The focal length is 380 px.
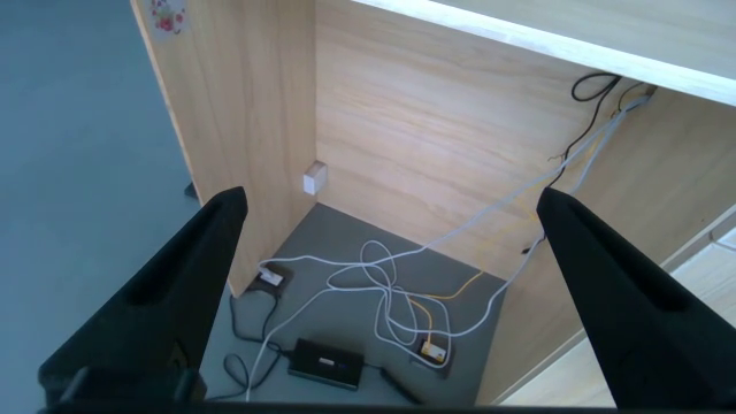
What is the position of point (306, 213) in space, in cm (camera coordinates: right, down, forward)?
(-23.3, -0.7, 134.8)

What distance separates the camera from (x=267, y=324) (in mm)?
1113

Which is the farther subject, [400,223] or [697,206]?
[400,223]

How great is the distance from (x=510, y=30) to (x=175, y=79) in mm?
534

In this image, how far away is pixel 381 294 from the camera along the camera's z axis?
1197 millimetres

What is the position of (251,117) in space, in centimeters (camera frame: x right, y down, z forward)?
(-27.0, -21.7, 84.5)

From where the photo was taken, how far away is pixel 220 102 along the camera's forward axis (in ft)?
2.43

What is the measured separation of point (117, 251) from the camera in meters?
1.22

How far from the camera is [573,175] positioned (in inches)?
35.89

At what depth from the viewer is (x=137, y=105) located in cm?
165.7

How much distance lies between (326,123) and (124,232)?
2.557ft

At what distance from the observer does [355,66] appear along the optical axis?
3.156ft

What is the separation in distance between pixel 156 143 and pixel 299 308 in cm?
94.5

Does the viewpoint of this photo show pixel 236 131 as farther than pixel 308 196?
No

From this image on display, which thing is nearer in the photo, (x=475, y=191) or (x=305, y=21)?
(x=305, y=21)

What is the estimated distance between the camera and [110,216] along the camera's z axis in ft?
4.27

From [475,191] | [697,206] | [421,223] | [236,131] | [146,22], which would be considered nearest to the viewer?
[697,206]

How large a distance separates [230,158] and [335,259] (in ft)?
1.75

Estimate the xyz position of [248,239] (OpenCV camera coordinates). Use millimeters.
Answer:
(-344, 67, 1061)

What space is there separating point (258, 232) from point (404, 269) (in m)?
0.48

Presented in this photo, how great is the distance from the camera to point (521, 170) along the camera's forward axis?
38.40 inches

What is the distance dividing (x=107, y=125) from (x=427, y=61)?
1410 mm

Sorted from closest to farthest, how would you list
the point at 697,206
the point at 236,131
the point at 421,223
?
the point at 697,206, the point at 236,131, the point at 421,223
